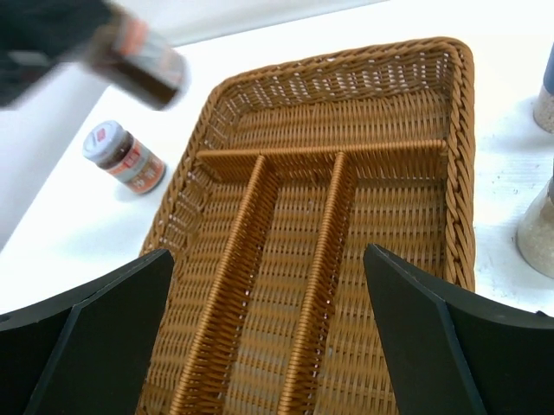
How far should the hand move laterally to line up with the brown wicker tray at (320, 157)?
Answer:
Right by 0.046 m
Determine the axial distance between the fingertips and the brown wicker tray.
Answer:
Around 0.164 m
